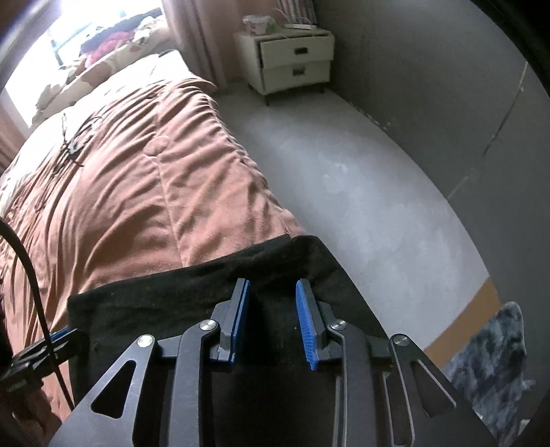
nearest to cam (point (x=396, y=130)|point (x=348, y=240)) = point (x=348, y=240)
point (x=96, y=215) distance from viewpoint = 22.5 cm
point (x=344, y=146) observed depth = 90.9 cm
